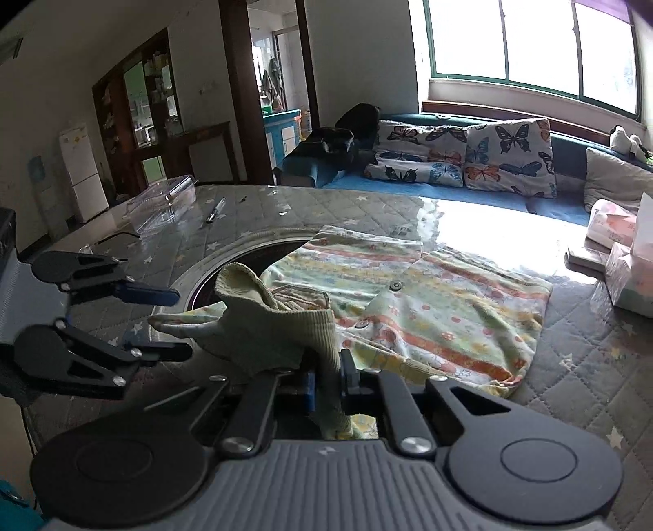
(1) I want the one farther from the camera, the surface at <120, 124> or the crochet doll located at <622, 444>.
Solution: No crochet doll in view, so I can't say.
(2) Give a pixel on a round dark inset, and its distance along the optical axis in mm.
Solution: <272, 255>, 435 millimeters
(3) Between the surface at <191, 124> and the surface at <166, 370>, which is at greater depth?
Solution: the surface at <191, 124>
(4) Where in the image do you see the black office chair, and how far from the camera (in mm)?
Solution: I don't see the black office chair anywhere in the frame.
